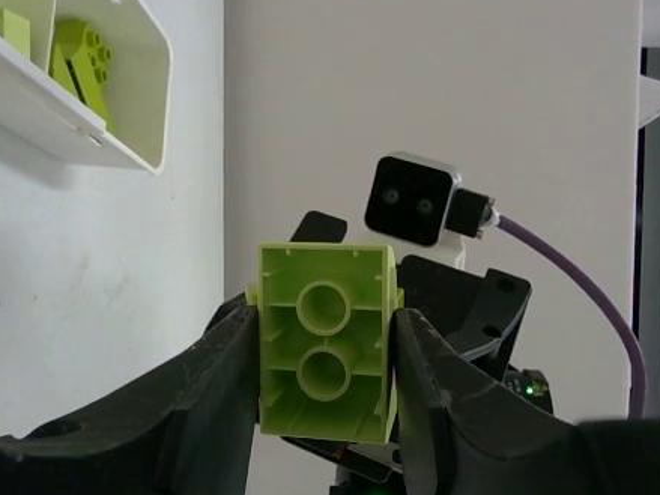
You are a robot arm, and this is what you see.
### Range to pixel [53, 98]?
27.0 cm

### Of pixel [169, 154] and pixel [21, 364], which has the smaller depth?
Pixel [21, 364]

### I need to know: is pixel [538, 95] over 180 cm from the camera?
No

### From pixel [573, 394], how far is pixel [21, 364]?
65.9 cm

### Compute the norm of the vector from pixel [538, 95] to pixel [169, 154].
47.2 cm

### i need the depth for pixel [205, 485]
8.8 cm

